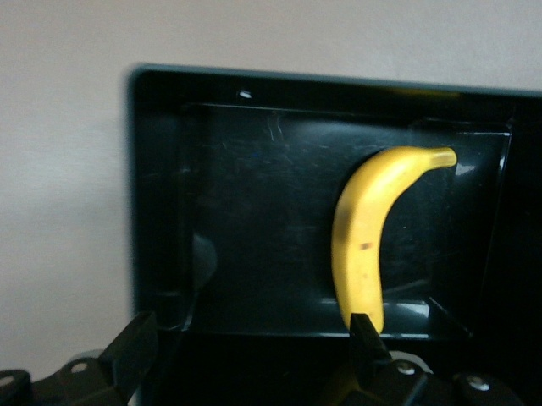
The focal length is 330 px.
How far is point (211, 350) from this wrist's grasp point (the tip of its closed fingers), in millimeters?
169

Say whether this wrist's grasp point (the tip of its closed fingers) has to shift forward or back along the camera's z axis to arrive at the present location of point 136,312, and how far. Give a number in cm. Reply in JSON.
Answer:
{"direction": "forward", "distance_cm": 5.2}

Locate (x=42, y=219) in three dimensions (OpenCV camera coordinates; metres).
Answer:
(-0.214, 0.012, 0.301)

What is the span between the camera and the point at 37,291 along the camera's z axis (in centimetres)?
31.4

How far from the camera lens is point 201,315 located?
325mm

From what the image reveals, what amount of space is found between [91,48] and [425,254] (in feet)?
1.164

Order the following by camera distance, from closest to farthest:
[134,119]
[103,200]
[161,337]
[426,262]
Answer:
[134,119], [161,337], [103,200], [426,262]

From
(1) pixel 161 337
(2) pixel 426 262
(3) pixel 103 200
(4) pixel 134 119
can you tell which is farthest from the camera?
(2) pixel 426 262

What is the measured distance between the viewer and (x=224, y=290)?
0.320 metres

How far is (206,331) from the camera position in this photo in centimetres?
32.9

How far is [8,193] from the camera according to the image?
295mm

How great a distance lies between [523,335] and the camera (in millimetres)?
282

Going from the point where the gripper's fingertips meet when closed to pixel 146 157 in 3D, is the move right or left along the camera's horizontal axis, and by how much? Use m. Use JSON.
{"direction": "left", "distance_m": 0.074}

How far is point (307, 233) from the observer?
1.023 ft

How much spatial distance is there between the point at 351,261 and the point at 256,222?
0.094 metres

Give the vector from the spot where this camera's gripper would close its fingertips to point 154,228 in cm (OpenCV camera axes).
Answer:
(-7.6, -4.6, 7.2)

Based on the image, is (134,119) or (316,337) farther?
(316,337)

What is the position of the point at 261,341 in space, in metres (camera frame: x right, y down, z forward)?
(-0.012, 0.133, 0.324)

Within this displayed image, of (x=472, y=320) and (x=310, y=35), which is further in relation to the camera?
(x=472, y=320)

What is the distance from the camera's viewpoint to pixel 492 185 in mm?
310

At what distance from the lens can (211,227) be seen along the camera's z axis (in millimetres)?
308

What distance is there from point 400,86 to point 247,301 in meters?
0.233

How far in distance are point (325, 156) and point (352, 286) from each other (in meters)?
0.117

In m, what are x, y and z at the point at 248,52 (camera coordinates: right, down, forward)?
(-0.021, -0.132, 0.279)

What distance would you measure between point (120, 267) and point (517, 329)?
1.205 feet

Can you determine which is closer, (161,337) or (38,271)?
(161,337)

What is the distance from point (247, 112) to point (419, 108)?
0.142 m
